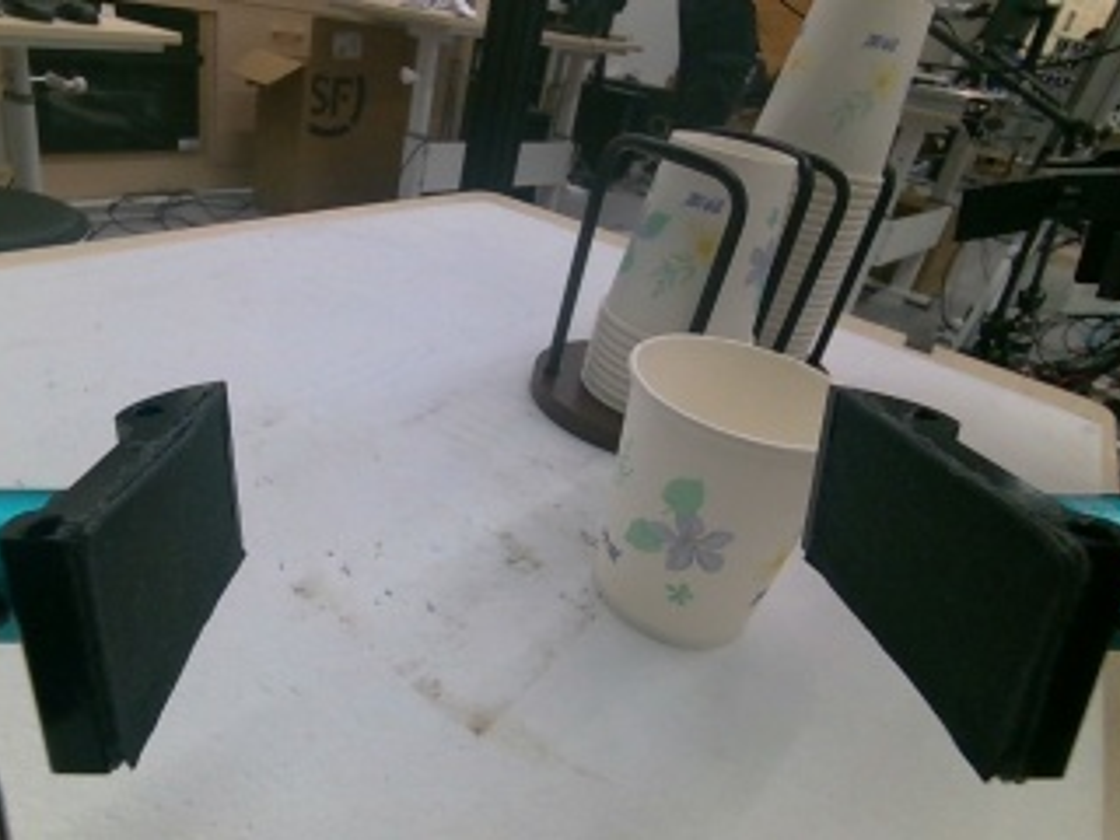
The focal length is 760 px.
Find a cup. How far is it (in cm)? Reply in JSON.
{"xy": [715, 460], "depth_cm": 20.6}
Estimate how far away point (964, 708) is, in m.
0.075
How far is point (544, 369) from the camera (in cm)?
38.1
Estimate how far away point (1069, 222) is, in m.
0.328
